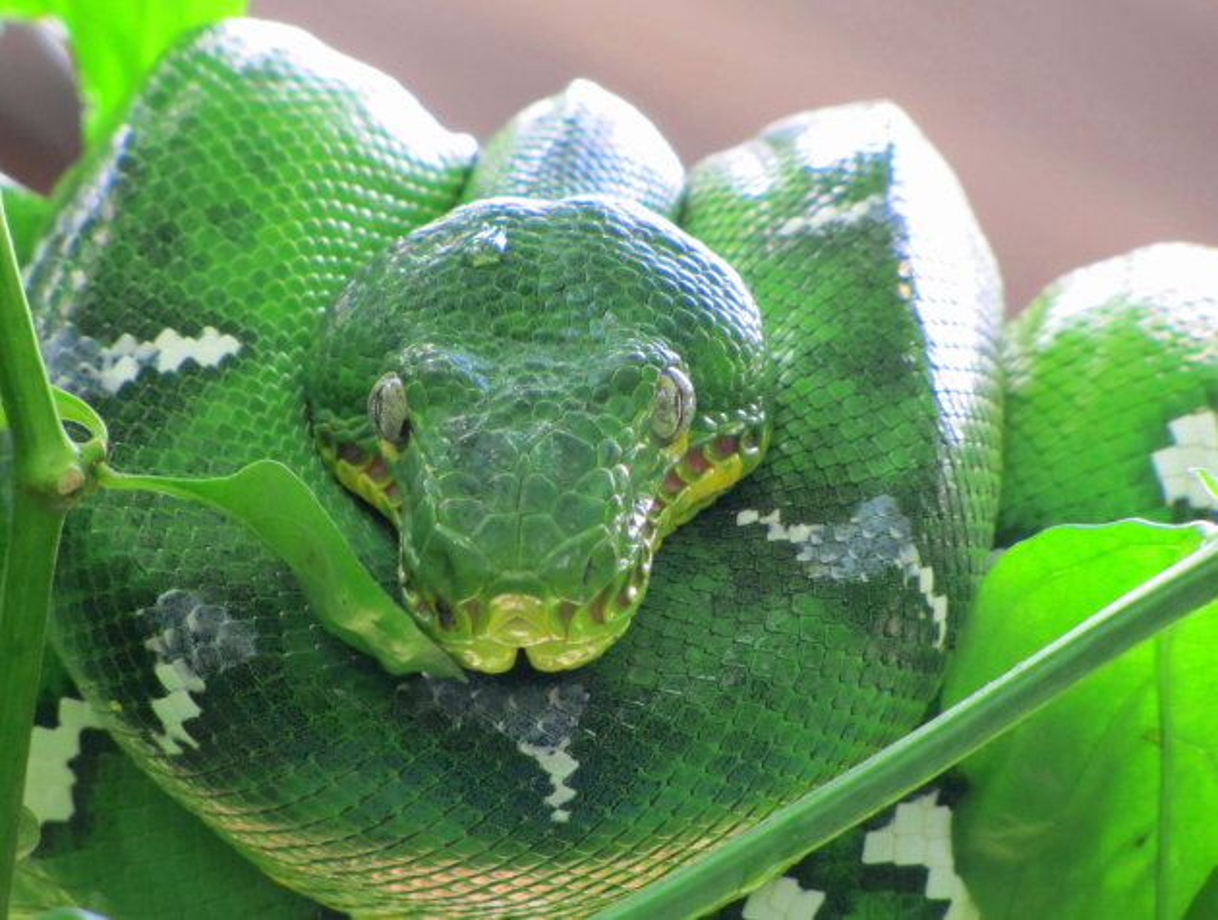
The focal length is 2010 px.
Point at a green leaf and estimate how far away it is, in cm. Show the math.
Location: (308, 557)
Opposite edges: (103, 468), (459, 673)
Apparent size = √((459 - 103)² + (673 - 468)²) = 411 px
Physical size ≈ 4.3 cm
Distance from the camera = focal length · physical size / apparent size = 2010 · 4.3 / 411 = 21.0 cm
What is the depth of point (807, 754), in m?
0.249
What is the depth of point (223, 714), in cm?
24.1
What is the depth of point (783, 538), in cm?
26.4
